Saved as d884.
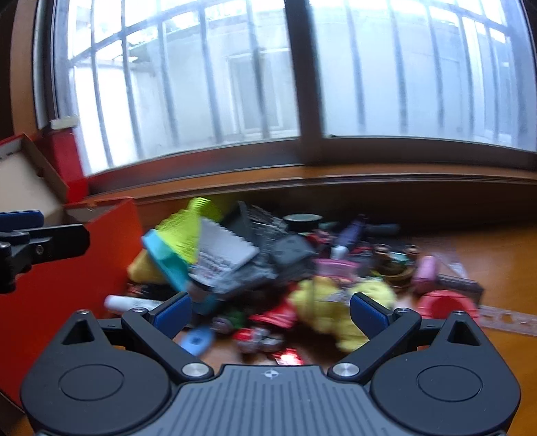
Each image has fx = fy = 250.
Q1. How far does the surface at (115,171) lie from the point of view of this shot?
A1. 546 mm

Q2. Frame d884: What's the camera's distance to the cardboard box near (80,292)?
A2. 242 mm

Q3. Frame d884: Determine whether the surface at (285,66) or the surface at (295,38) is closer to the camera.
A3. the surface at (295,38)

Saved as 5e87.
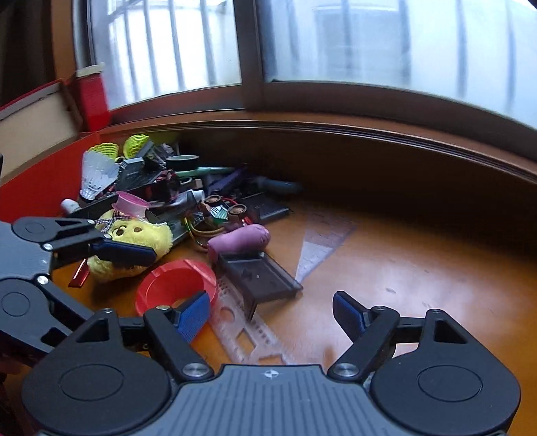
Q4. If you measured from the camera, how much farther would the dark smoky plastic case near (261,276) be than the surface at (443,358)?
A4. 153 mm

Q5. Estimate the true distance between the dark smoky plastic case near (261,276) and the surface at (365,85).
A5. 309 mm

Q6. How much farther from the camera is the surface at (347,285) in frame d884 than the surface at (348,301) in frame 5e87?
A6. 101 mm

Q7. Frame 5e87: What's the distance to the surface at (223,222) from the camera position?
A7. 256 mm

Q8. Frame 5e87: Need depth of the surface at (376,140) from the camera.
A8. 261 mm

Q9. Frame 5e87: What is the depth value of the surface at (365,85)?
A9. 321 mm

